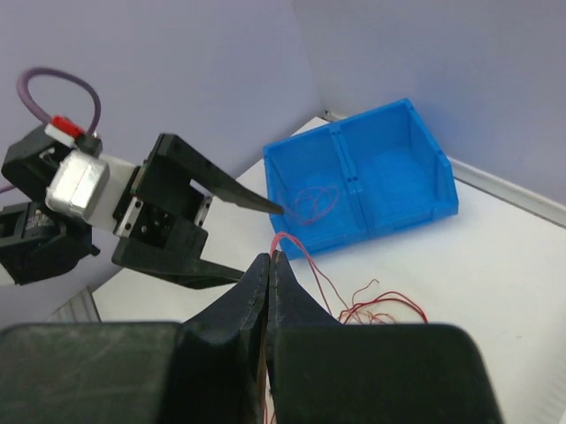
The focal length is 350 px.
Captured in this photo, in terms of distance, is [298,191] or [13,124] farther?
[298,191]

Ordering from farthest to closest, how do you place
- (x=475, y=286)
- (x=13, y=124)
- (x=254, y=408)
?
(x=13, y=124) → (x=475, y=286) → (x=254, y=408)

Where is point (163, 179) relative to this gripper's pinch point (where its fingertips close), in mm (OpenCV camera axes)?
(-102, -50, 157)

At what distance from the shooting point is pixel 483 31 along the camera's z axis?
18.93 inches

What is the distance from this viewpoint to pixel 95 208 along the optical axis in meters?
0.27

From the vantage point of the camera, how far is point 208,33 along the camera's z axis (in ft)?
2.25

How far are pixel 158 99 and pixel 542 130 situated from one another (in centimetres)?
66.4

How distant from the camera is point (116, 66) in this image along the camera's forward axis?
620 millimetres

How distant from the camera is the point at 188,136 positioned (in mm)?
766

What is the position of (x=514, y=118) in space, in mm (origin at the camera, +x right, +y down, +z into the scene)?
(353, -148, 533)

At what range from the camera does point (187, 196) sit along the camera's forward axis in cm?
33.4

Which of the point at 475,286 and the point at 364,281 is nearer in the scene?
the point at 475,286

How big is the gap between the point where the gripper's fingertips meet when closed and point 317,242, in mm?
459

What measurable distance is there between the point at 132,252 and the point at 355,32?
61.3 cm

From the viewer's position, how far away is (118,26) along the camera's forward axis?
0.59m

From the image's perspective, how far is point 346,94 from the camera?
32.89 inches

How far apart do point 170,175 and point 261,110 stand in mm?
576

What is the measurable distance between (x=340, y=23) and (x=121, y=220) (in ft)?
2.00

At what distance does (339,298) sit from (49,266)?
0.41m

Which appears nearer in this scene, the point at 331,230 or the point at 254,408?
the point at 254,408

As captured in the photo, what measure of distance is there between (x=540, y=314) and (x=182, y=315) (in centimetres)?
57.6

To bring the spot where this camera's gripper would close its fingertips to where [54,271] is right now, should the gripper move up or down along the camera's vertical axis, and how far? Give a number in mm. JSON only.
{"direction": "down", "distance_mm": 36}

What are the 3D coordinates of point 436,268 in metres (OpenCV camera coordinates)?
(0.243, 0.088, 0.559)

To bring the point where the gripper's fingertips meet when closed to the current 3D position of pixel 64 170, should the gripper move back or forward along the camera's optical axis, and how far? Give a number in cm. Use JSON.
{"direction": "forward", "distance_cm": 8.8}

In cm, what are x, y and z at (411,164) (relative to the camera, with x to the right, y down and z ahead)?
(25.7, -10.1, 70.6)

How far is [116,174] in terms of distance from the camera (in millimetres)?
279

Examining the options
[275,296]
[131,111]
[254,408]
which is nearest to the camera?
[254,408]
